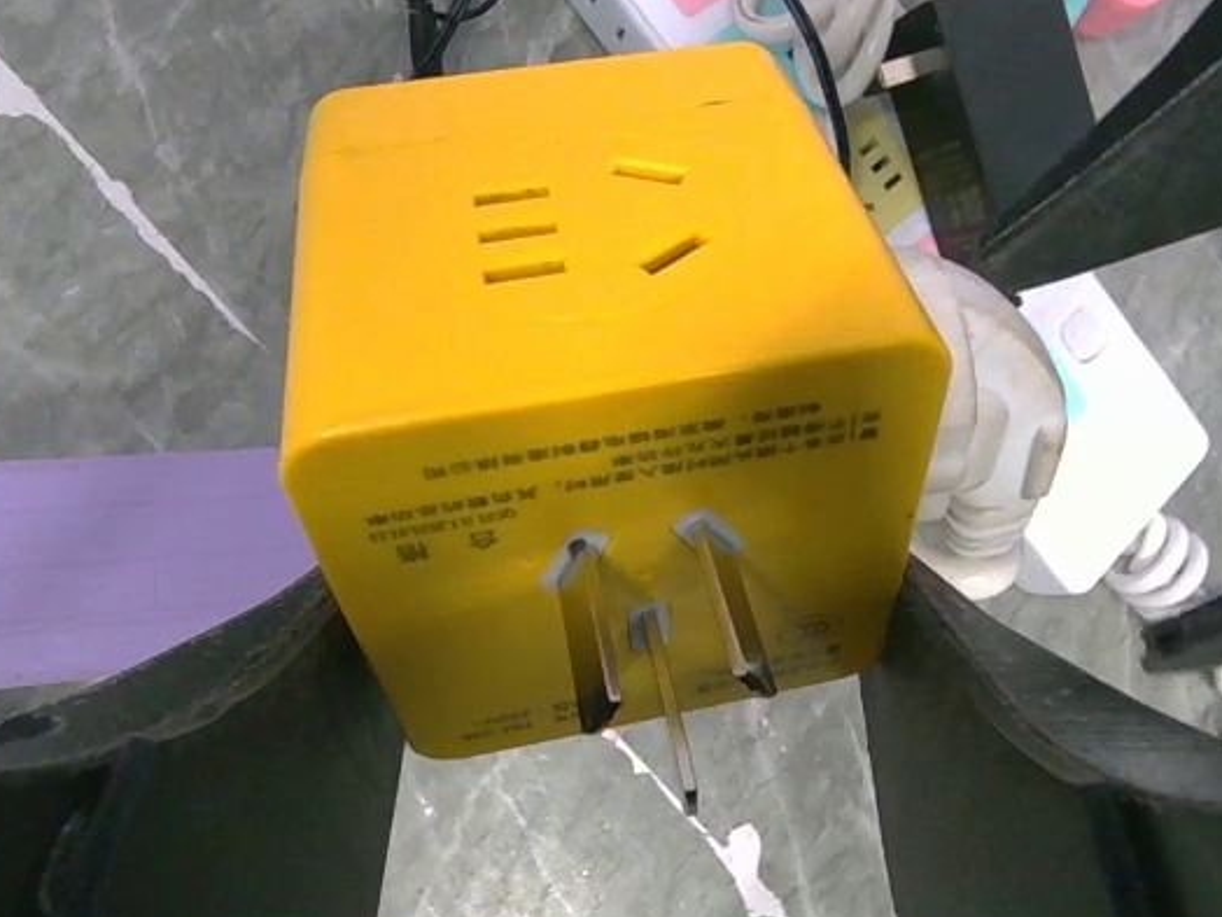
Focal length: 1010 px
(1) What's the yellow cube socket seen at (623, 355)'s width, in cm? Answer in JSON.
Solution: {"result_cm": 5.7}
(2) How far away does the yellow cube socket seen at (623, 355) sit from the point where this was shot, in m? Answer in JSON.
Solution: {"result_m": 0.086}
